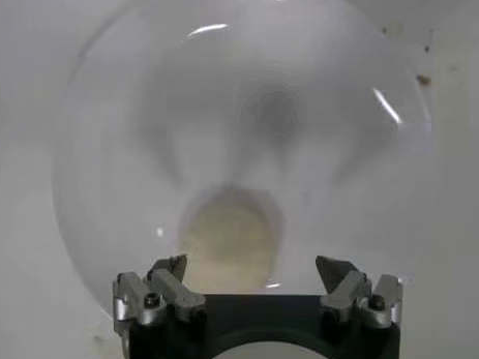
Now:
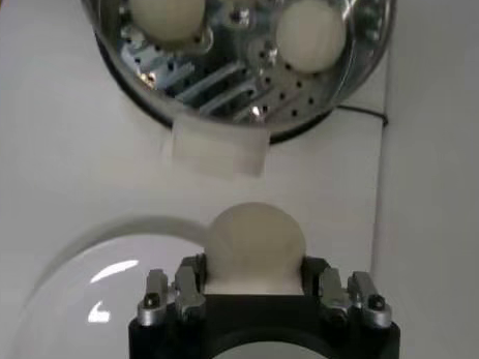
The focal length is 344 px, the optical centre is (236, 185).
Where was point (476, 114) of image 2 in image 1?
out of view
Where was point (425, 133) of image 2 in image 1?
out of view
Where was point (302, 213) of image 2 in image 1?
out of view
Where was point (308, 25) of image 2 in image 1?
out of view
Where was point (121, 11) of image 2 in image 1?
out of view
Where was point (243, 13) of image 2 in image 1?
out of view
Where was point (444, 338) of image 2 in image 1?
out of view
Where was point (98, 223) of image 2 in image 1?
out of view
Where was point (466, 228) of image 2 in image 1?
out of view
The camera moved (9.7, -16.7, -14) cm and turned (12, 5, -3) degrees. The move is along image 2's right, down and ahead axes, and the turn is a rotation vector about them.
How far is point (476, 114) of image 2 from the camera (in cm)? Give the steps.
In image 1: out of view, so can't triangulate
Estimated depth ≈ 58.1 cm
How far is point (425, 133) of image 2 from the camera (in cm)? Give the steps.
In image 1: out of view, so can't triangulate
Estimated depth ≈ 55.7 cm
